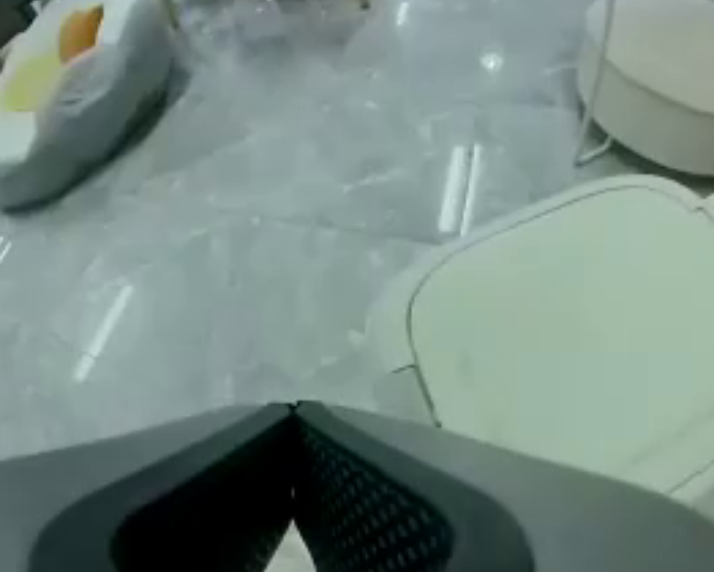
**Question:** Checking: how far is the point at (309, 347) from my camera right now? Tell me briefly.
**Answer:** Close to 69.7 cm.

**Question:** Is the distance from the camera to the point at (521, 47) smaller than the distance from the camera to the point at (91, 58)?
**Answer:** No

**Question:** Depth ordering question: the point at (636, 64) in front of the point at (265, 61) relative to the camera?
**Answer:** Yes

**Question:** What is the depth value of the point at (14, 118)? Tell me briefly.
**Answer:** Estimated at 84.5 cm.

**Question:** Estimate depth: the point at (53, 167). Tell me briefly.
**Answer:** I'd estimate 89.8 cm.

